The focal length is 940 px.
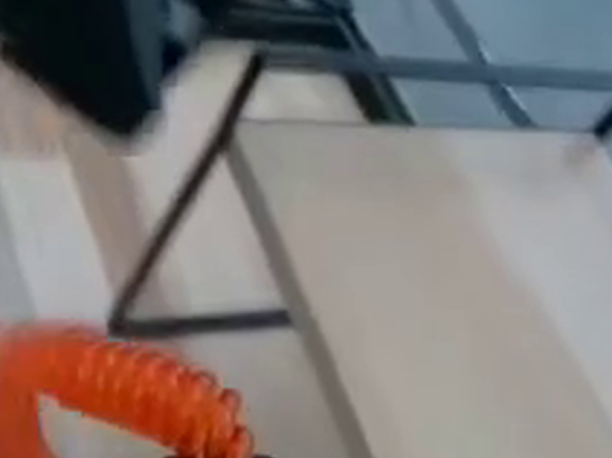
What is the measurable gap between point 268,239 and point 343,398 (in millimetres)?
70

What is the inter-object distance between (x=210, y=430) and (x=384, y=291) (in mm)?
250

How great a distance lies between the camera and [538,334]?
373 mm

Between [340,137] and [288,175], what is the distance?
4.0 cm

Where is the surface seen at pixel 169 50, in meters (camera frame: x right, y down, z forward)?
(-0.041, -0.052, 0.283)

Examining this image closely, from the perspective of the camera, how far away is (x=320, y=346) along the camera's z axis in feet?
1.059

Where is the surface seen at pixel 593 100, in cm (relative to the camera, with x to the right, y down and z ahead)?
(12.5, -5.6, 46.2)

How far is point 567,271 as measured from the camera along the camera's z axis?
0.407m

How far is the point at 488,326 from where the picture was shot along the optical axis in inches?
14.32

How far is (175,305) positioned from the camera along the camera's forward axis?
0.496 meters

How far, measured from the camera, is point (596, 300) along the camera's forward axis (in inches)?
15.88

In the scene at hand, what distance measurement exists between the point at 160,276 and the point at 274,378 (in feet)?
0.266

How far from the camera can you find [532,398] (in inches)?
13.74

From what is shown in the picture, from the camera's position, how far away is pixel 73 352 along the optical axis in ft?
0.379

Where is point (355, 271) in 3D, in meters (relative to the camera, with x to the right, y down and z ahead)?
(0.016, 0.016, 0.351)

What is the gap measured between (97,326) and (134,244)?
0.063 m

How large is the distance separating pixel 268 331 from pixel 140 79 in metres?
0.336

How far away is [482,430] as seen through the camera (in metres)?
0.328
